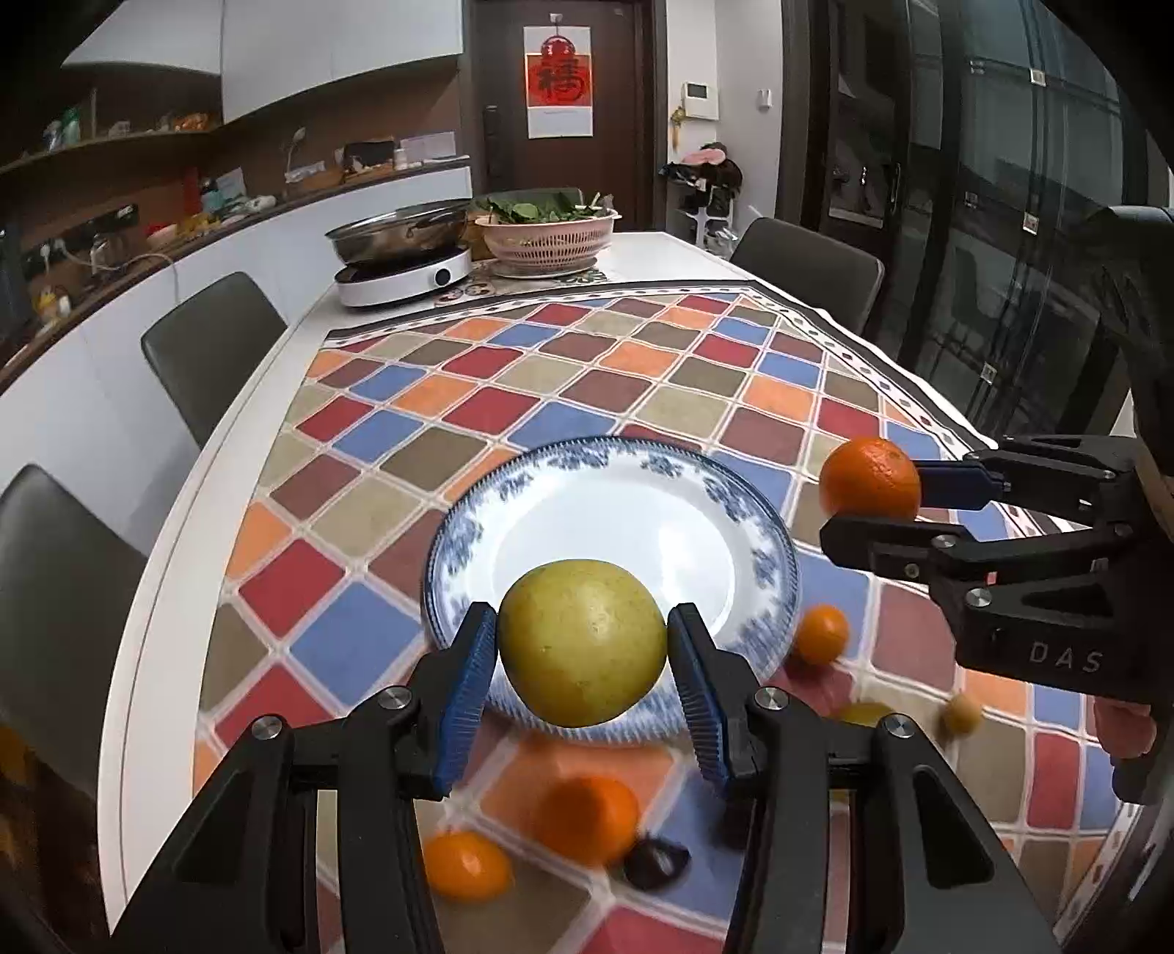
How wide is the large yellow-green round pear, so I know how far to open the claw in cm? Number only.
=> 4.2
How far apart, point to point, are the large yellow-green round pear at pixel [580, 627] and the small orange at pixel [821, 637] in cm? Number only.
=> 16.3
Find the distance between the blue-and-white plate and the camera. (Unit: cm) Number only.
=> 29.8
i need the depth for the large yellow-green round pear
(Unit: cm) Number only.
=> 10.2
